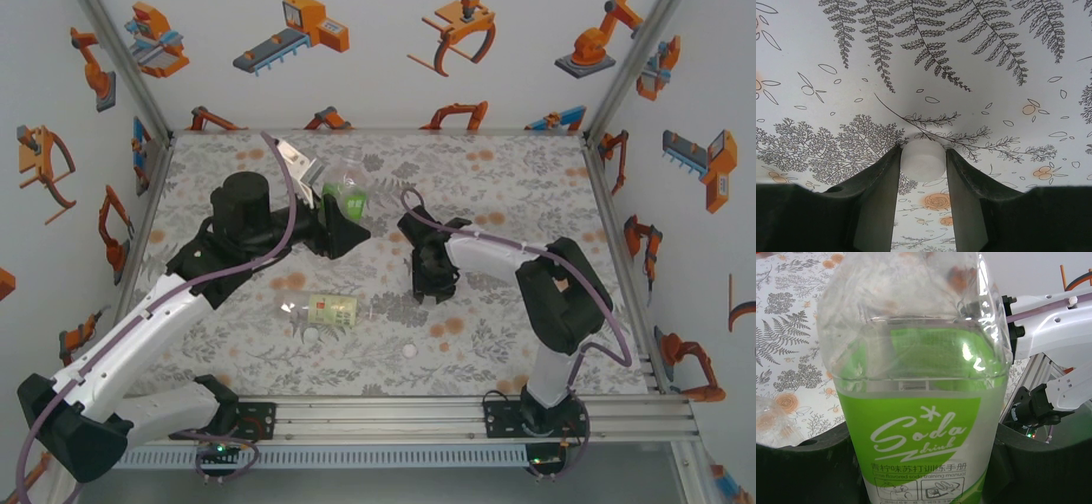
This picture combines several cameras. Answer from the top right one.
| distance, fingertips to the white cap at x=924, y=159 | 1.3 centimetres |
